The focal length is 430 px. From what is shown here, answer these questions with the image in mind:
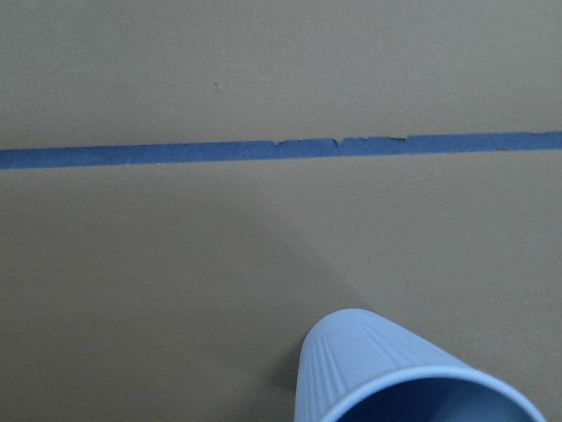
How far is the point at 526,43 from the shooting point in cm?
22.7

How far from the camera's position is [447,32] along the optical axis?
0.738 ft

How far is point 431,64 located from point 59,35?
190mm

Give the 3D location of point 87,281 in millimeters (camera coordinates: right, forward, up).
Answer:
(-100, 222, -36)

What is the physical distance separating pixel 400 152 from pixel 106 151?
152 mm

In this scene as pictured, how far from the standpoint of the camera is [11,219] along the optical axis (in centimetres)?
21.8

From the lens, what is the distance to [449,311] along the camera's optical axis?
0.762 ft

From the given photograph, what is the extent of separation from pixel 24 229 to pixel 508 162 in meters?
0.256

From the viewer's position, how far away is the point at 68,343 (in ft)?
0.730

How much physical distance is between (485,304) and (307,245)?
103 millimetres

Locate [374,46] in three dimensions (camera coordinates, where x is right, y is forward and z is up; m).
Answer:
(0.048, 0.223, 0.085)

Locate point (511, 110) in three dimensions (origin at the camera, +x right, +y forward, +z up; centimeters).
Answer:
(12.3, 22.8, 5.4)

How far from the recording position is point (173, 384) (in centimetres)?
22.7

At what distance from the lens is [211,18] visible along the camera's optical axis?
0.717ft

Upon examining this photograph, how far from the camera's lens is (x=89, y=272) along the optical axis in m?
0.221

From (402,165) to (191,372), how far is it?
15.7 centimetres

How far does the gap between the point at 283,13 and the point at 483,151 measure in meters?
0.127

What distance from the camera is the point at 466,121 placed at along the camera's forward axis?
0.228 m
